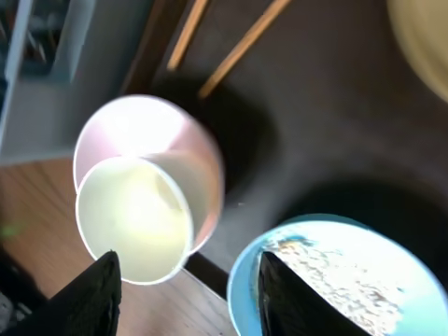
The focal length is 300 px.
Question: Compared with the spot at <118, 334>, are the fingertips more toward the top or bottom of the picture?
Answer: The fingertips are nearer the top of the picture than the spot at <118, 334>.

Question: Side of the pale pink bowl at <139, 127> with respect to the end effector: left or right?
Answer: Hmm, left.

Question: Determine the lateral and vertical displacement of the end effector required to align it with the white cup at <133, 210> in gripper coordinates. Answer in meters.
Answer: Go 0.034 m left and 0.036 m down.

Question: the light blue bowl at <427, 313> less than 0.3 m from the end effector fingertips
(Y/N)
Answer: Y

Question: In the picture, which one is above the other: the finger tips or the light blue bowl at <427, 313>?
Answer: The finger tips appear above the light blue bowl at <427, 313> in the picture.

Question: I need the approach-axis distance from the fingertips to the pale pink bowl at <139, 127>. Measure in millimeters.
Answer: 153 mm along the approach axis.

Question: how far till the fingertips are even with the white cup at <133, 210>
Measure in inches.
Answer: I'd say 3.7 in.

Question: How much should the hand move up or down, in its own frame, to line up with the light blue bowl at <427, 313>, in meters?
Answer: It's 0.081 m down in the gripper's frame.

